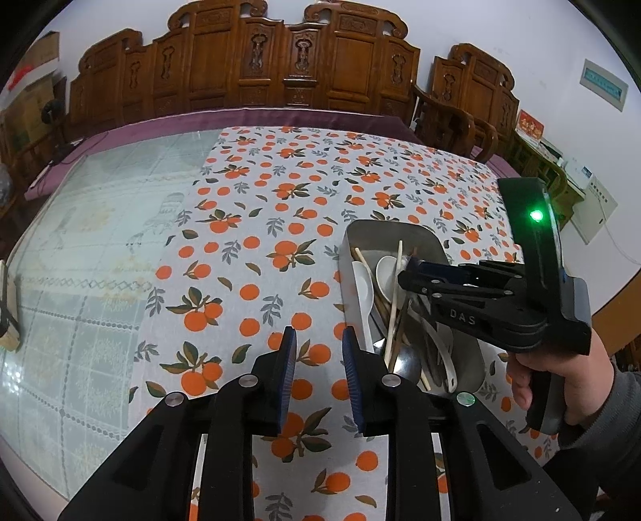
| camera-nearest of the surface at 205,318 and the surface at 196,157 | the surface at 205,318 |
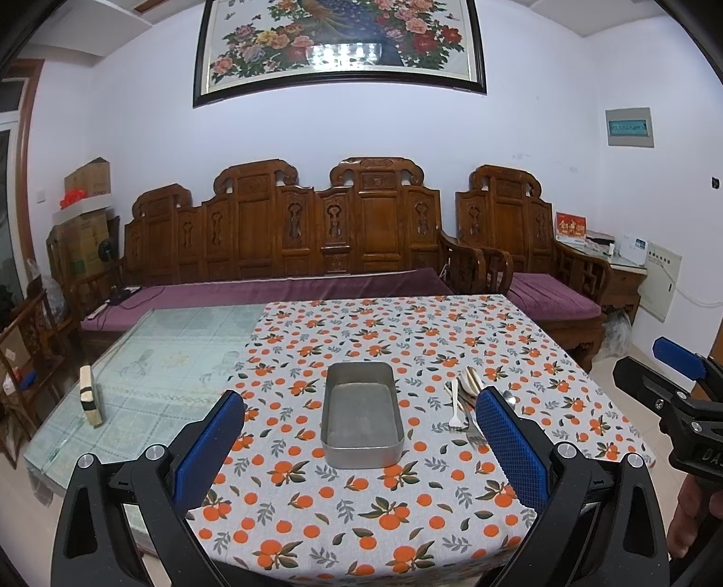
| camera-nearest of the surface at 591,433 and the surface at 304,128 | the surface at 591,433 |
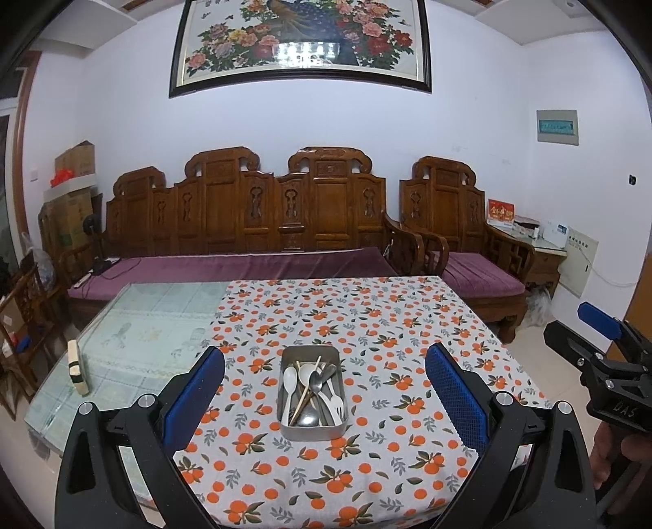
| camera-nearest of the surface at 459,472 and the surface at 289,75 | the surface at 459,472 |
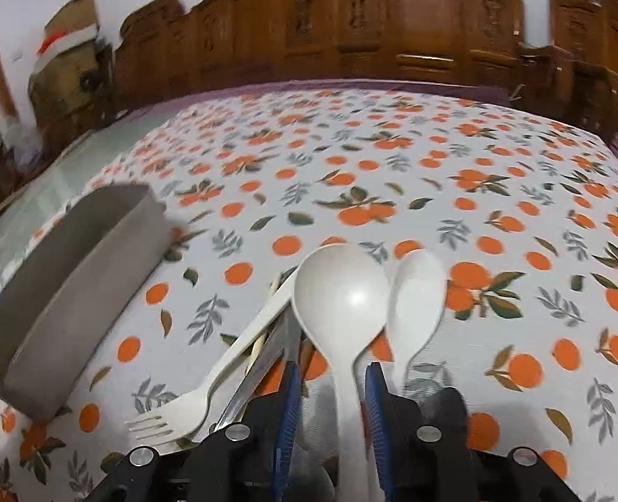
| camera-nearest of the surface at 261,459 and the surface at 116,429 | the surface at 261,459 |
